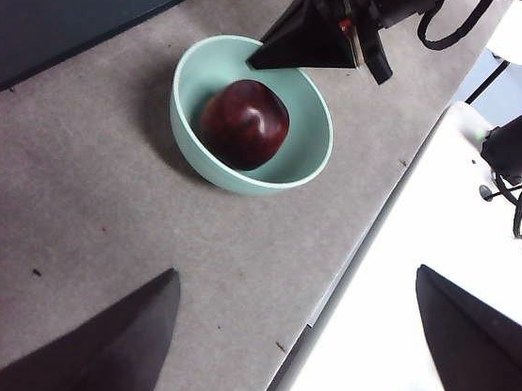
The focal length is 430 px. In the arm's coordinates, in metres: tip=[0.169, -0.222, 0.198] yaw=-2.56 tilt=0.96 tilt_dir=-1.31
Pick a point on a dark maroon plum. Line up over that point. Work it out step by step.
Dark maroon plum: at (245, 121)
Spot straight below the gripper: (181, 359)
Gap right in the image ≈ 0.010 m
Gap up in the image ≈ 0.142 m
Image right, in the arm's axes = (cos(yaw), sin(yaw)) = (cos(-2.56), sin(-2.56)) = (-0.836, -0.549)
Image up, in the arm's axes = (-sin(yaw), cos(yaw)) = (0.549, -0.836)
Move = gap right × image right + gap up × image up = 0.010 × (-0.836, -0.549) + 0.142 × (0.549, -0.836) = (0.070, -0.124) m
Goal = tip + move = (0.169, -0.222) + (0.070, -0.124) = (0.239, -0.346) m
Length of the move = √(0.070² + (-0.124)²) = 0.142 m
Lined up to begin with (within 0.02 m)? 0.142 ≥ 0.02, so no
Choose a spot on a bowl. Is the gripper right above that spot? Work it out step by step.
Bowl: at (213, 62)
Spot straight below the gripper: (181, 359)
Gap right in the image ≈ -0.013 m, ignoring height (the point only appears right of the landing spot because of the viewpoint)
Gap up in the image ≈ 0.199 m
Image right, in the arm's axes = (cos(yaw), sin(yaw)) = (cos(-2.56), sin(-2.56)) = (-0.836, -0.549)
Image up, in the arm's axes = (-sin(yaw), cos(yaw)) = (0.549, -0.836)
Move = gap right × image right + gap up × image up = -0.013 × (-0.836, -0.549) + 0.199 × (0.549, -0.836) = (0.120, -0.159) m
Goal = tip + move = (0.169, -0.222) + (0.120, -0.159) = (0.289, -0.381) m
Length of the move = √(0.120² + (-0.159)²) = 0.199 m
Lined up (within 0.02 m)? 0.199 ≥ 0.02, so no
